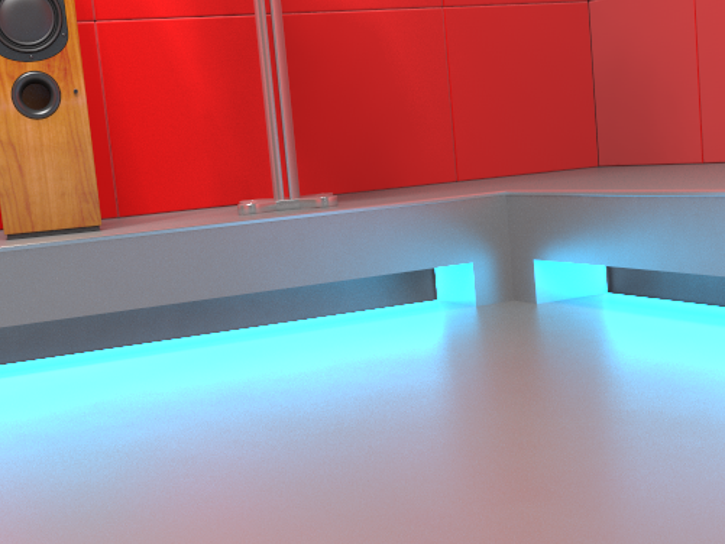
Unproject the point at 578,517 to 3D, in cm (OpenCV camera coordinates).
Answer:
(22, 25, 128)

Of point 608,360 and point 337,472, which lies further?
point 608,360

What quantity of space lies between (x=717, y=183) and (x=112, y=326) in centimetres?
130

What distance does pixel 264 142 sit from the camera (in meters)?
3.52

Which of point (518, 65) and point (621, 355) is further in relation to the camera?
point (518, 65)

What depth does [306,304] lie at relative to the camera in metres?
2.96

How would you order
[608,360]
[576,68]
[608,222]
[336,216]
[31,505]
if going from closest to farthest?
[31,505], [608,360], [608,222], [336,216], [576,68]

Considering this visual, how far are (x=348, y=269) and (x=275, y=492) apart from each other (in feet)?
4.33

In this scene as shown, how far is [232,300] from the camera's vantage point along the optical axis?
2885mm

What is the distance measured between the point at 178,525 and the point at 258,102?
88.3 inches

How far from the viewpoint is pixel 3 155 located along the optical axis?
2743mm

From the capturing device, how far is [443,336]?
8.27 ft

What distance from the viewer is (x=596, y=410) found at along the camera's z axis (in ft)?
5.75

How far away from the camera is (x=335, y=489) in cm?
147

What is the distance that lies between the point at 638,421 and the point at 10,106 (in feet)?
5.36

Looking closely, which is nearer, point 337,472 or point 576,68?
point 337,472

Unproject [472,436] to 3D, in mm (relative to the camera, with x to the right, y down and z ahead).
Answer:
(144, 215, 1668)

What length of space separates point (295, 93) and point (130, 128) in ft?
1.54

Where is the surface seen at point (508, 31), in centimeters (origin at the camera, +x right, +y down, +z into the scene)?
(43, -71, 381)

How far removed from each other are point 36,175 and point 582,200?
1.15m

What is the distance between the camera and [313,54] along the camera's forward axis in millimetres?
3561

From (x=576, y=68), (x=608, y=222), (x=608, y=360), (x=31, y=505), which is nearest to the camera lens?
(x=31, y=505)

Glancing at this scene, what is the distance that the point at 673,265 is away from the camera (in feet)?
7.85
